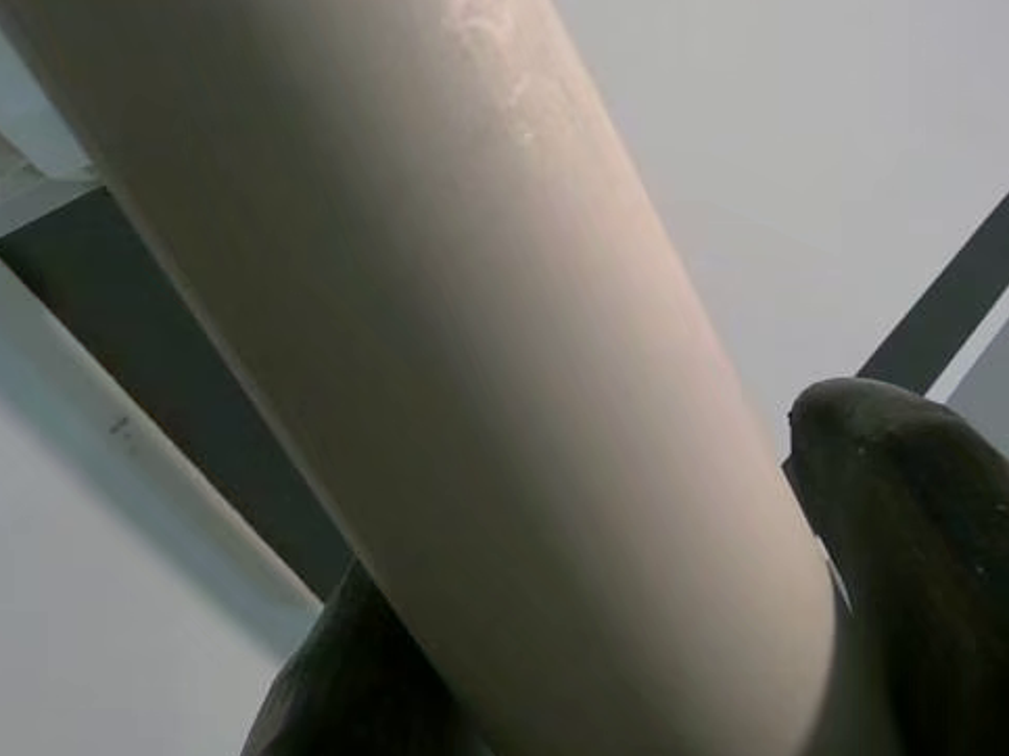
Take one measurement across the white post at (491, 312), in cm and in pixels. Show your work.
Physical span ≈ 3.1 cm
Opposite edges: (288, 446), (651, 207)
Span in pixels = √((651 - 288)² + (446 - 207)²) = 435 px
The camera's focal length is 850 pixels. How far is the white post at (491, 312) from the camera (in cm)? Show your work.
Depth = focal length · physical span / span in pixels = 850 · 3.1 / 435 = 6.1 cm
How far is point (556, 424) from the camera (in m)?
0.06
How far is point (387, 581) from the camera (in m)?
0.06
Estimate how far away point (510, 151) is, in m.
0.06
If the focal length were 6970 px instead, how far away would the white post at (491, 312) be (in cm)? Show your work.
Depth = focal length · physical span / span in pixels = 6970 · 3.1 / 435 = 49.7 cm
